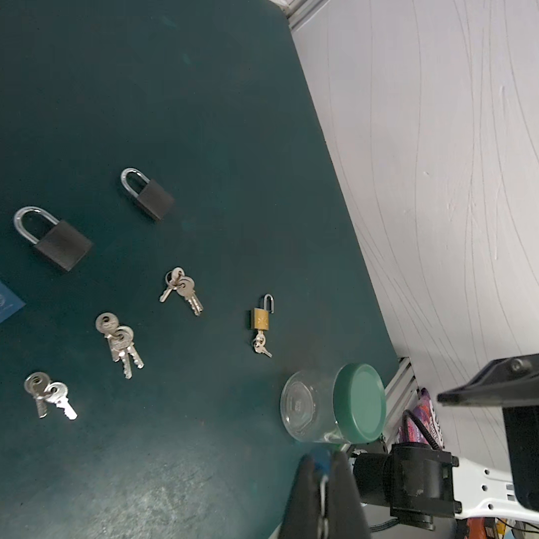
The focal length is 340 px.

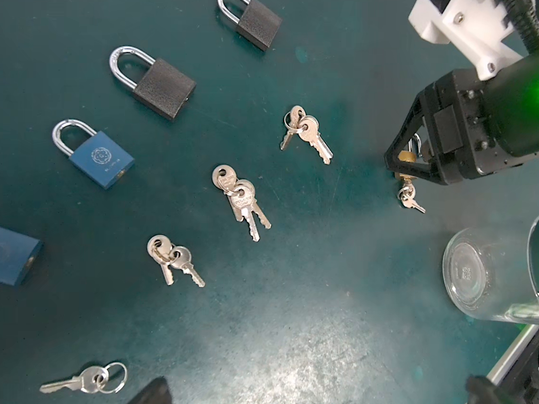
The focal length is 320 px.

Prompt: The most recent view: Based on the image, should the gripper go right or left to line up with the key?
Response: Left.

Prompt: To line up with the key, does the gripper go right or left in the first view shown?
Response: Left.

